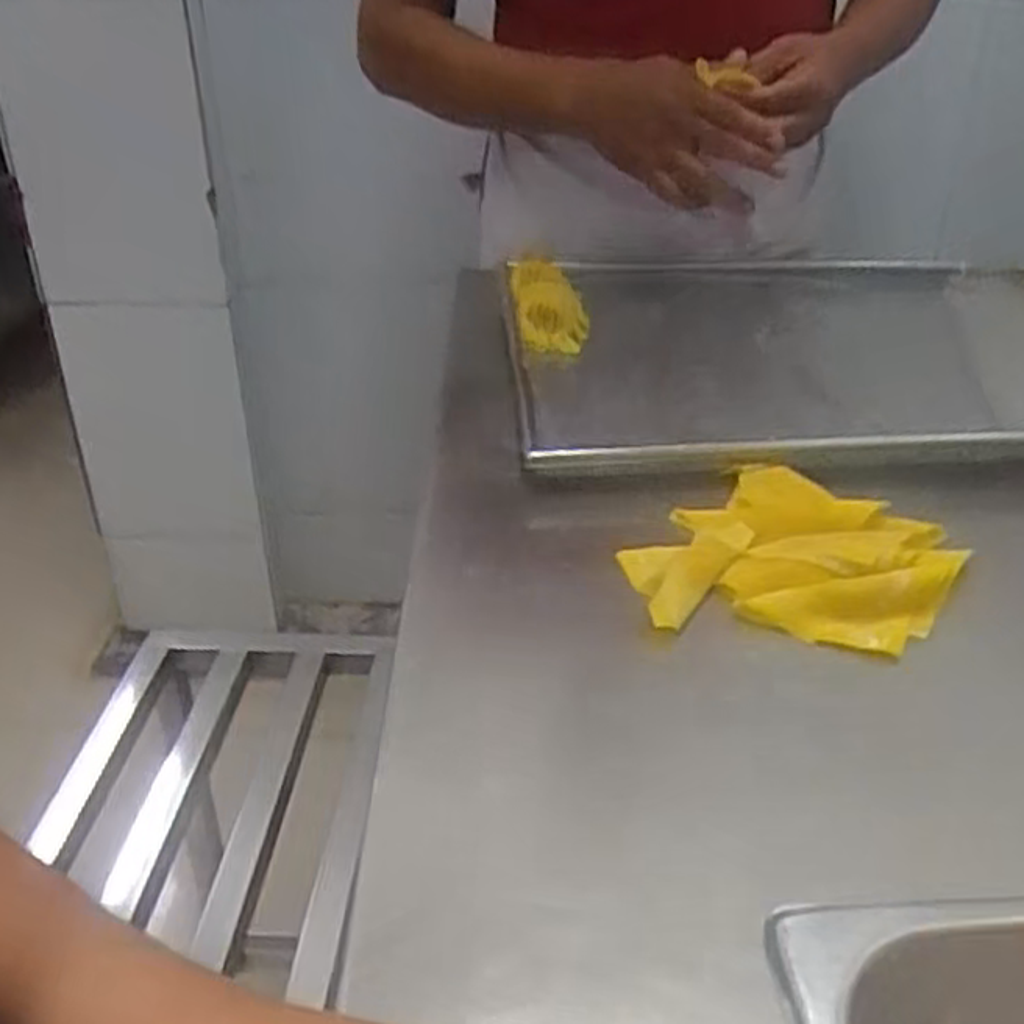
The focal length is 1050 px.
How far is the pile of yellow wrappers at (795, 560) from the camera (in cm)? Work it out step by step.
Endpoints: (619, 551), (951, 591)
True size ≈ 19.8 cm
Apparent size = √((951 - 619)² + (591 - 551)²) = 334 px
Distance from the camera = focal length · true size / apparent size = 1050 · 19.8 / 334 = 62.2 cm
